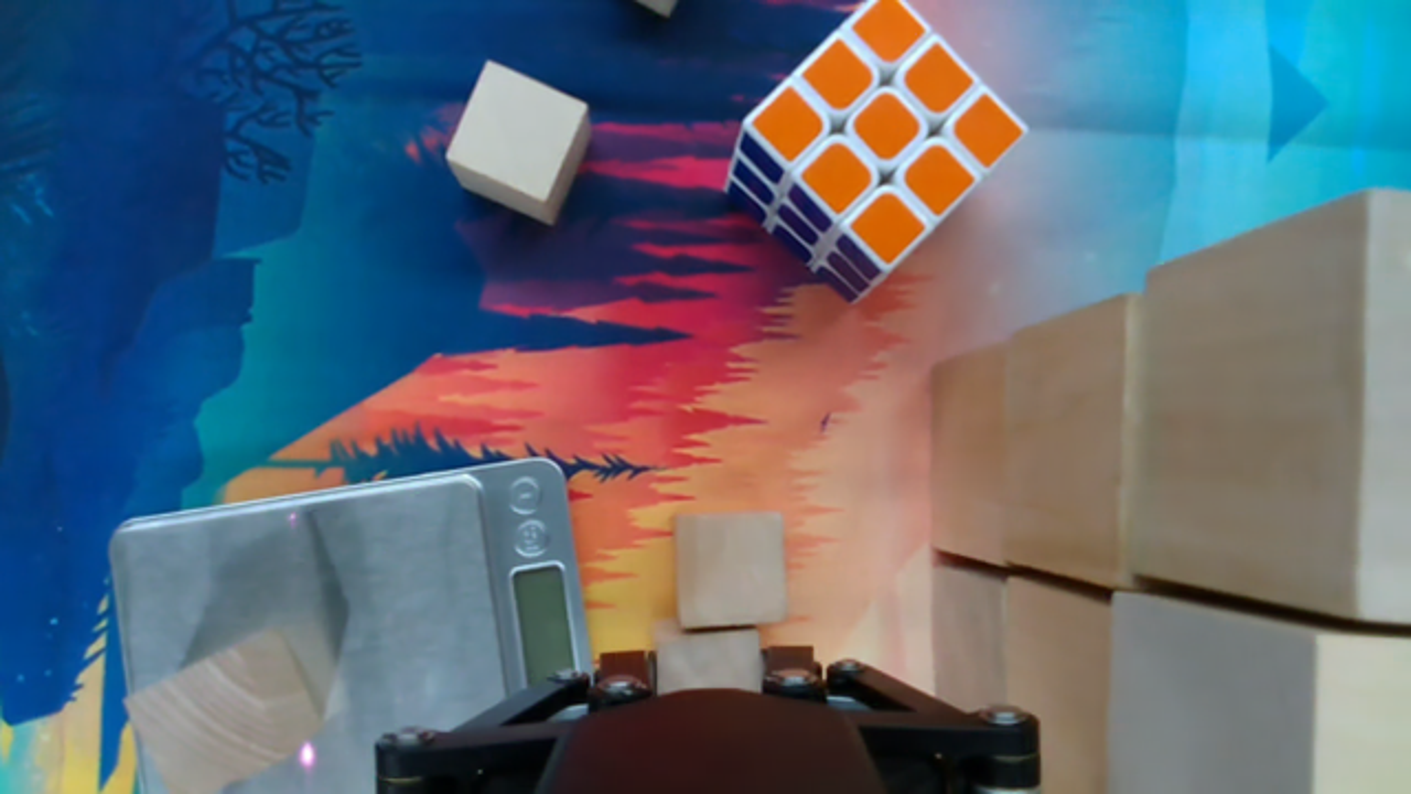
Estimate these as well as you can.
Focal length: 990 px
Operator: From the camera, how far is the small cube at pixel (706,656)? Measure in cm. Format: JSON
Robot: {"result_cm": 27.1}
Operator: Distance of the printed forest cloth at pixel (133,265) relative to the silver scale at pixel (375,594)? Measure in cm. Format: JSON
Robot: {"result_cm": 12.2}
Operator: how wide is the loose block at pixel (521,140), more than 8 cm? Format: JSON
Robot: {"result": false}
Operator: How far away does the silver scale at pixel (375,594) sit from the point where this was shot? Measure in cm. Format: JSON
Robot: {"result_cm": 28.3}
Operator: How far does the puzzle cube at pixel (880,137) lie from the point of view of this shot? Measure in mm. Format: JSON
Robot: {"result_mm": 262}
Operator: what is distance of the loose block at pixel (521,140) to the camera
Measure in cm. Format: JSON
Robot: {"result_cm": 27.9}
